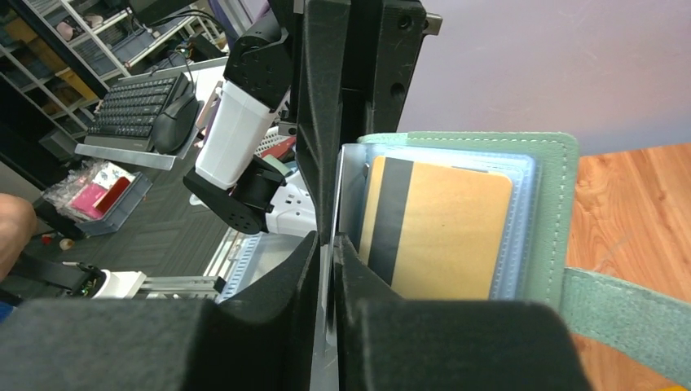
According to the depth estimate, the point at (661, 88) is 544 millimeters from the camera.
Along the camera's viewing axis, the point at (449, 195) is 119 millimeters out.
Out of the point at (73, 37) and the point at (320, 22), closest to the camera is the point at (320, 22).
